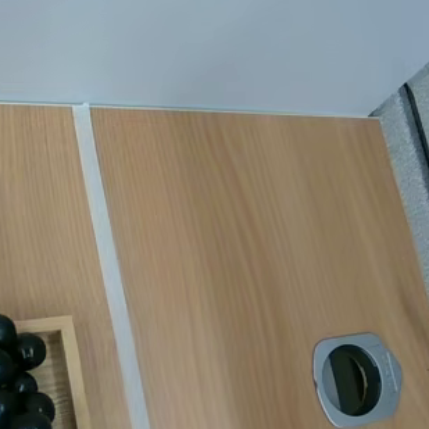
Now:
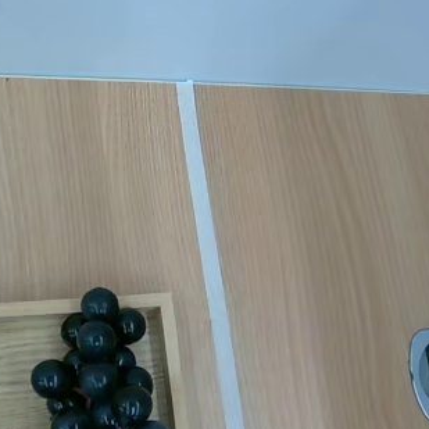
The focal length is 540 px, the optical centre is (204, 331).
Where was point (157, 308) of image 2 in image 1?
[58, 332]
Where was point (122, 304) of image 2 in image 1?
[20, 329]
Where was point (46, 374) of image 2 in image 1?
out of view
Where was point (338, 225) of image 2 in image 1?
[238, 242]
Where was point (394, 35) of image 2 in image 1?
[280, 62]
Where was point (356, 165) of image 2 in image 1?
[253, 184]
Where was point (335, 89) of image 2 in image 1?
[230, 112]
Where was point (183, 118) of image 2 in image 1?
[81, 141]
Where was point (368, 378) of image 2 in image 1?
[274, 389]
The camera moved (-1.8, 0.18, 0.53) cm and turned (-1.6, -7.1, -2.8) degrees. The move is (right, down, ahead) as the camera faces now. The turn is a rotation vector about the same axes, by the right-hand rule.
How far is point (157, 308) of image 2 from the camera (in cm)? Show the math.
Same point in image 1: (58, 332)
Lens distortion: small
Corrected for the turn = (58, 332) rotated by (1.6, 7.1, 2.8) degrees = (128, 312)
Parallax in x = 128 - 157 = -29 px
Pixels from centre = 128 - 204 = -76 px
Depth = (focal length * move right - pixels from centre * move ahead) / parallax = (540 * (-1.8) - (-76) * 0.53) / (-29) = (-972 - (-40.28)) / (-29) = -931.72 / (-29) = 32.1 cm
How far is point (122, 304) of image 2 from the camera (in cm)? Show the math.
Same point in image 1: (20, 329)
Lens distortion: small
Corrected for the turn = (20, 329) rotated by (1.6, 7.1, 2.8) degrees = (93, 307)
Parallax in x = 93 - 122 = -29 px
Pixels from centre = 93 - 204 = -111 px
Depth = (focal length * move right - pixels from centre * move ahead) / parallax = (540 * (-1.8) - (-111) * 0.53) / (-29) = (-972 - (-58.83)) / (-29) = -913.17 / (-29) = 31.5 cm
